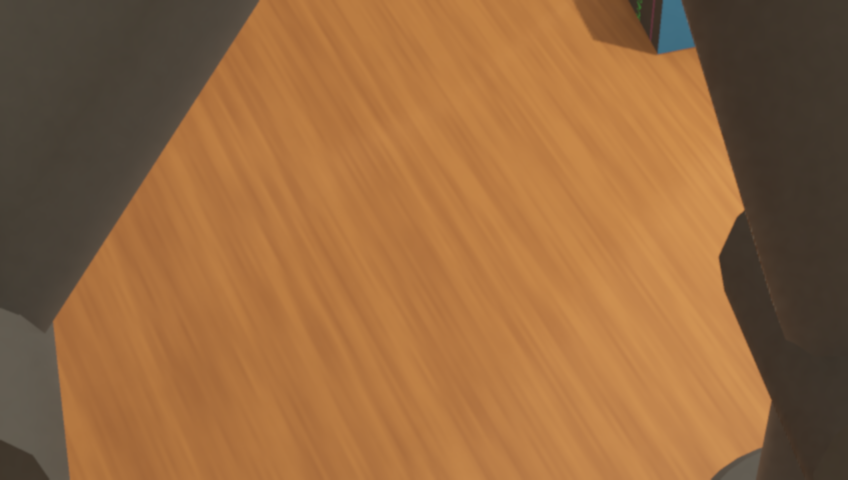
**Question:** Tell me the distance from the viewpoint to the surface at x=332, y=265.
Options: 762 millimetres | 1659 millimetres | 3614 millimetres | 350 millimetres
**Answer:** 762 millimetres

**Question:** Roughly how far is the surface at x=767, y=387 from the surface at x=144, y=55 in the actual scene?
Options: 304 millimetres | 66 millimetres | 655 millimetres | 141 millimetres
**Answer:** 304 millimetres

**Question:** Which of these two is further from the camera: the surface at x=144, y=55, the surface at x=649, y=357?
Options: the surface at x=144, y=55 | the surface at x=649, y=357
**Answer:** the surface at x=649, y=357

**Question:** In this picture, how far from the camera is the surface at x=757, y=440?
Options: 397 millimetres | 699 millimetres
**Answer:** 699 millimetres

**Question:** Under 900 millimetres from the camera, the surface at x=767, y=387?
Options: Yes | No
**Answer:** Yes

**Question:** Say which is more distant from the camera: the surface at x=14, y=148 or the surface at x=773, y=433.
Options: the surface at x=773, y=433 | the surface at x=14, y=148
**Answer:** the surface at x=773, y=433

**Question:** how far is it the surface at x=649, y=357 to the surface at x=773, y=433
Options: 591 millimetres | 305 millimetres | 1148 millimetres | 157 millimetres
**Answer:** 157 millimetres

